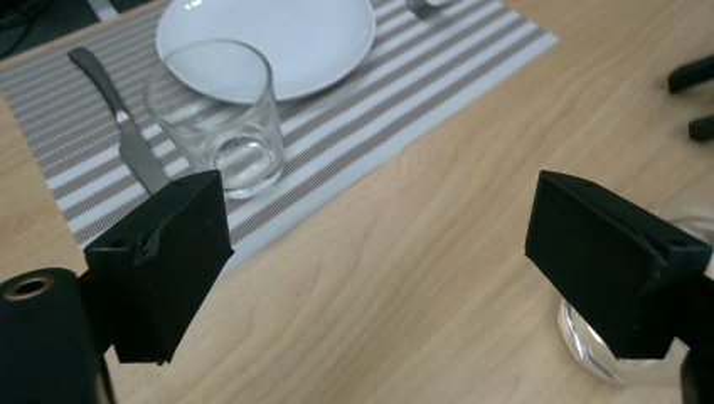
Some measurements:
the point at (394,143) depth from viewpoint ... 29.9 centimetres
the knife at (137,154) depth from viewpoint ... 28.8 centimetres
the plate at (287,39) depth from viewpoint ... 35.2 centimetres
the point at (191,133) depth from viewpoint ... 20.2 centimetres
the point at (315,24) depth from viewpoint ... 36.2 centimetres
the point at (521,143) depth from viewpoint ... 30.2 centimetres
